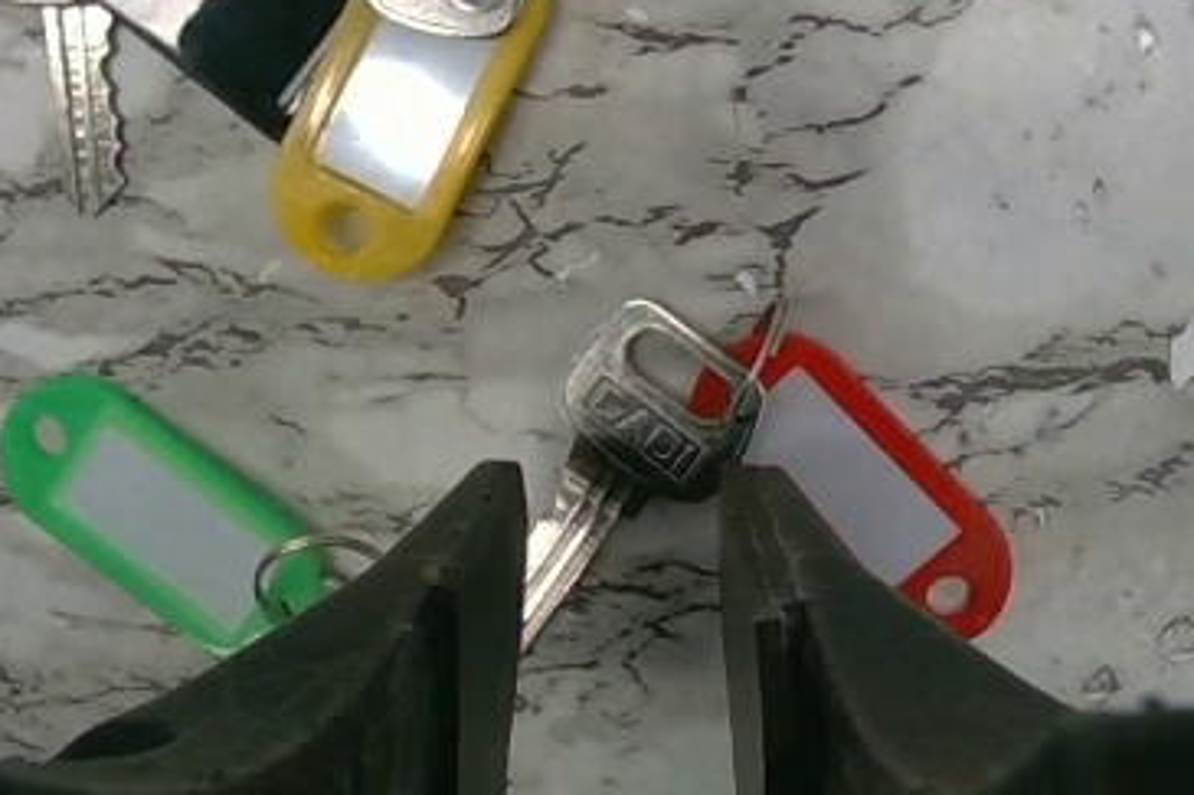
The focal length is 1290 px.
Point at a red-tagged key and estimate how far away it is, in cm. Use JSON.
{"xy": [858, 462], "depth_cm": 16.1}
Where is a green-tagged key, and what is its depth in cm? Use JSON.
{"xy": [103, 472], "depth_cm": 16.9}
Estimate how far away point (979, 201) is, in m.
0.157
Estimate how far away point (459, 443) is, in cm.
16.7
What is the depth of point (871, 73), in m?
0.155
